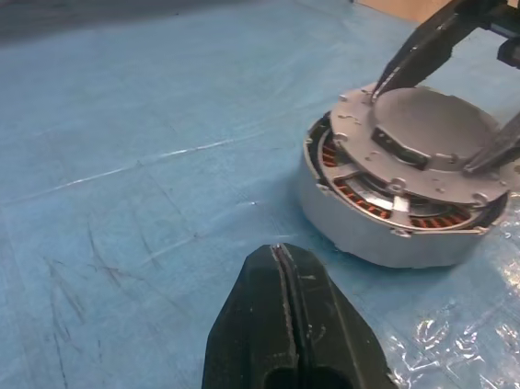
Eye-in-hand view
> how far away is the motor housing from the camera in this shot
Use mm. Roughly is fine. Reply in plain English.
Estimated at 154 mm.
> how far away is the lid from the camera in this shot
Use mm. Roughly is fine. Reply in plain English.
Estimated at 167 mm.
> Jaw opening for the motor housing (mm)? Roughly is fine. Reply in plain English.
Best guess: 92 mm.
